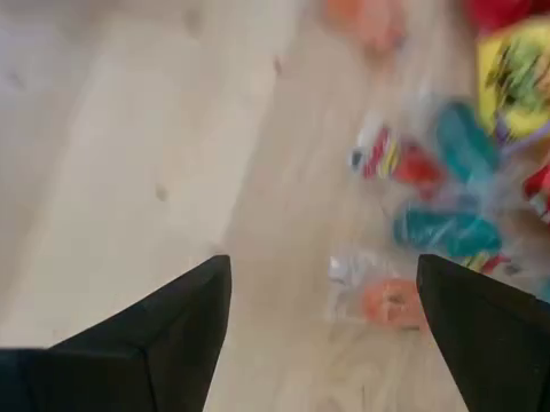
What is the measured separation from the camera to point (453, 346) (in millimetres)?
86

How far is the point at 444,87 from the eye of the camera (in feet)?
0.57

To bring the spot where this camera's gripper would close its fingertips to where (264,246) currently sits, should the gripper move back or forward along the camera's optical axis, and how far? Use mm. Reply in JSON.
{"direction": "forward", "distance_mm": 67}

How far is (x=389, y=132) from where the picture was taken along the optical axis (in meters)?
0.17

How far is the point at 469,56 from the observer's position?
0.17 m

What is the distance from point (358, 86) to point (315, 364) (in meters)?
0.13

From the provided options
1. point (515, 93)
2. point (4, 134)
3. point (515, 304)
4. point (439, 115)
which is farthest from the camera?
point (4, 134)

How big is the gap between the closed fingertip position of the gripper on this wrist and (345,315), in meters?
0.07

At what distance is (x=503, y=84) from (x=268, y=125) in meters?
0.10

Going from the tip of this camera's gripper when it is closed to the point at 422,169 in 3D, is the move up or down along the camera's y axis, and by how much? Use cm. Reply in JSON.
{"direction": "up", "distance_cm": 3.7}

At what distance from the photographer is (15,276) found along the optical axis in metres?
0.19

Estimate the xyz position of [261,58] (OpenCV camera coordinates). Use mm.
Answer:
(-6, -73, 186)

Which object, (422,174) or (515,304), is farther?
(422,174)

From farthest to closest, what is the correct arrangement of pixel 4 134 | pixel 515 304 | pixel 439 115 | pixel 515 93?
pixel 4 134
pixel 439 115
pixel 515 93
pixel 515 304

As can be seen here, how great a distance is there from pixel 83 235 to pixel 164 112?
7.2 centimetres

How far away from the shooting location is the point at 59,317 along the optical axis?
0.18 meters

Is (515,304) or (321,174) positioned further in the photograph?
(321,174)

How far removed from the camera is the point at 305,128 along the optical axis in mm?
179

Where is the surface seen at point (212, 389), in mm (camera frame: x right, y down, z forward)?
(-29, 85, 171)

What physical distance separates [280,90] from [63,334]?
0.516 feet

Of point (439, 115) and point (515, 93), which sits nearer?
point (515, 93)

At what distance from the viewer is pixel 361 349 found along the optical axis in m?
0.17

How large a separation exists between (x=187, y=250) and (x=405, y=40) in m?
0.15

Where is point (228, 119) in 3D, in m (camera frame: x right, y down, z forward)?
(-0.023, -0.042, 0.184)

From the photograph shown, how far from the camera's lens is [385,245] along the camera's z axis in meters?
0.17

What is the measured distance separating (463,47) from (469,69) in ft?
0.04

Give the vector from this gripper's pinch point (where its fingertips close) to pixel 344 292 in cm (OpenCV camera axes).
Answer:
(1.6, 2.0, 6.0)
